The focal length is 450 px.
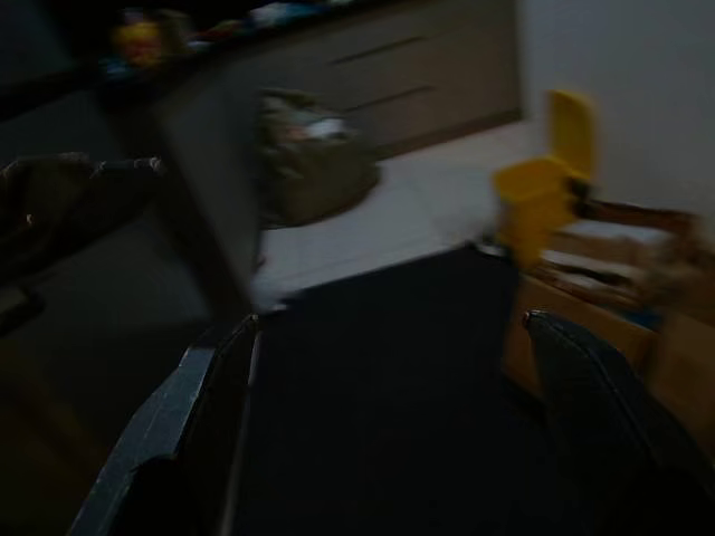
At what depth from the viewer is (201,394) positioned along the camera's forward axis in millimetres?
76

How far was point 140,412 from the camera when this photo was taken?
0.075 meters

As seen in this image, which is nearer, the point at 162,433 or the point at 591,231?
the point at 162,433

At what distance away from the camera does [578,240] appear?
820mm

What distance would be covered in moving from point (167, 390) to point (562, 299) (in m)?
0.832

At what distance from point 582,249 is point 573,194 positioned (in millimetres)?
159

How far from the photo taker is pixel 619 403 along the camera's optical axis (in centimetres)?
7.5

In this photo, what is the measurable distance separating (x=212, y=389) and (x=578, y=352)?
69 mm

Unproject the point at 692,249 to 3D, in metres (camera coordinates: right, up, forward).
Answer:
(0.576, 0.021, 0.780)

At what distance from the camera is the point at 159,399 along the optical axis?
0.077m

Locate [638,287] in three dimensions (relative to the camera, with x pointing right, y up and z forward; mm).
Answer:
(454, -42, 733)

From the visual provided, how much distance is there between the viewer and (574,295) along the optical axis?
2.631 ft

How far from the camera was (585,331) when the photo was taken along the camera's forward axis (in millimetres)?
95

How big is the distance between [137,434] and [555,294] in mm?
845

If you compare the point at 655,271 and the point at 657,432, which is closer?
the point at 657,432

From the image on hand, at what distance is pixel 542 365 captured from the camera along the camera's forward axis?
10.5 cm
